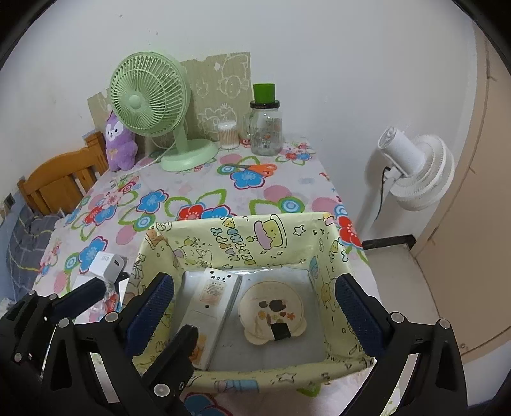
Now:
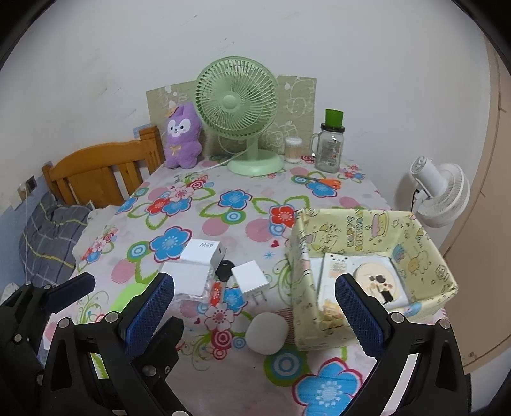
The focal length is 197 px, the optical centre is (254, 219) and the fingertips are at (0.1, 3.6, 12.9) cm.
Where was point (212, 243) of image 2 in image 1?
[108, 256]
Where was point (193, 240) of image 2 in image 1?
[100, 252]
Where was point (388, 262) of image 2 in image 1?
[305, 278]
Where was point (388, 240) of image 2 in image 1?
[295, 251]
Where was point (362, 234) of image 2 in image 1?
[245, 246]
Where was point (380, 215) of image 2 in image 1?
[265, 222]
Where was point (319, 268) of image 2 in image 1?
[194, 288]
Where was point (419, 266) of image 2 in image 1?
[330, 299]
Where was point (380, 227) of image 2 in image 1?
[272, 236]
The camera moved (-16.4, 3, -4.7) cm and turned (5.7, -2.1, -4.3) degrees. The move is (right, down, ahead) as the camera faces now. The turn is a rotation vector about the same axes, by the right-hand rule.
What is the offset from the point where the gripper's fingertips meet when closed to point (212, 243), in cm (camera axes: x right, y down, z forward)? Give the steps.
Same point in image 1: (108, 256)
Lens distortion: too large to triangulate
Depth ~ 29.7 cm
Right of the camera ~ -6.5 cm
Down from the camera ~ 3.7 cm
Offset = (right, down, depth) - fingertips = (-6.5, 3.7, 29.7) - (0.1, 3.6, 12.9) = (-6.6, 0.1, 16.8) cm
If I closed now, would that point be between the fingertips? no
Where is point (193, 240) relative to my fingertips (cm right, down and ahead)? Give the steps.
Same point in image 1: (100, 252)
Lens distortion: too large to triangulate
Depth ~ 30.9 cm
Right of the camera ~ -9.8 cm
Down from the camera ~ 3.4 cm
Offset = (right, down, depth) - fingertips = (-9.8, 3.4, 30.9) - (0.1, 3.6, 12.9) = (-9.9, -0.2, 18.0) cm
If I closed now, would that point be between the fingertips? no
